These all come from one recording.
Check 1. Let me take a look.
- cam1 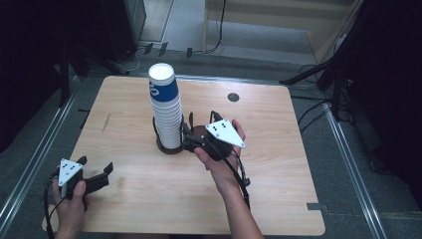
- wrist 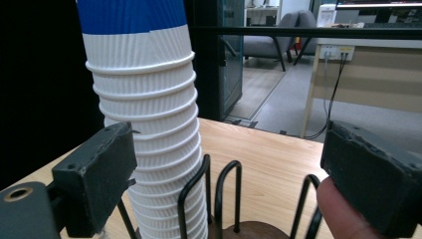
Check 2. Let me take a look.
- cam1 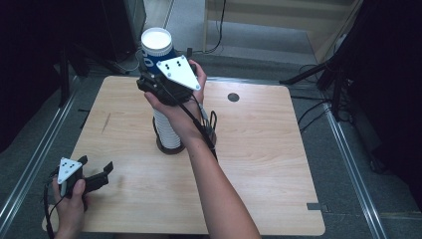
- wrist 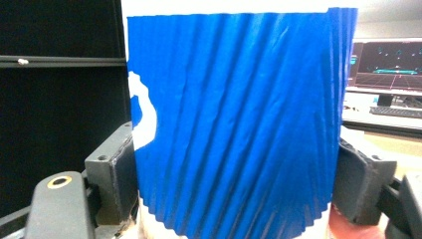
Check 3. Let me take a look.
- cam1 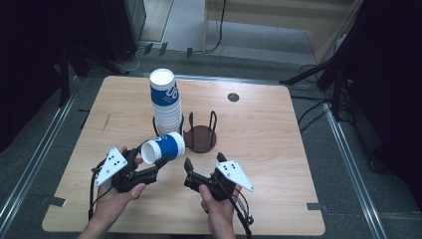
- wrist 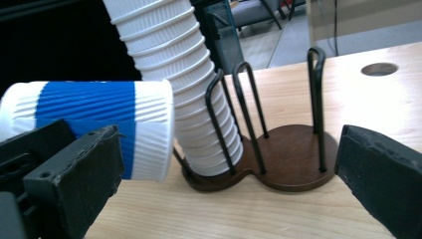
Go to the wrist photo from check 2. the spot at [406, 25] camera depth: 80.7 in
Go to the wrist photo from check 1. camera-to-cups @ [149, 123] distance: 6.0 in
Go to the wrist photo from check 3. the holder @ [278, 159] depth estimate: 10.5 in
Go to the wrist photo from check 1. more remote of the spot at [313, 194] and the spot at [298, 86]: The spot at [298, 86]
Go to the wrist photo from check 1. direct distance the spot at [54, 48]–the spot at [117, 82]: 41.7 in
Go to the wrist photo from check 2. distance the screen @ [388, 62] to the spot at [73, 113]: 72.5 in
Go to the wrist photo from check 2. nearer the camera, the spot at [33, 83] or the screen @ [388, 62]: The spot at [33, 83]
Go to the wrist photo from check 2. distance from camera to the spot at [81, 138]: 39.5 in
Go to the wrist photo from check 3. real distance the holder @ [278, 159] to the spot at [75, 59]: 45.5 in
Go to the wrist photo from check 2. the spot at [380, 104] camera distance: 58.3 in
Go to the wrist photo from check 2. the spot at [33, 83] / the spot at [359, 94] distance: 72.9 in
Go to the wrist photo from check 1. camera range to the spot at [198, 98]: 62.4 in
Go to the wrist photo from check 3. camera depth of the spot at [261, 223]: 8.7 in
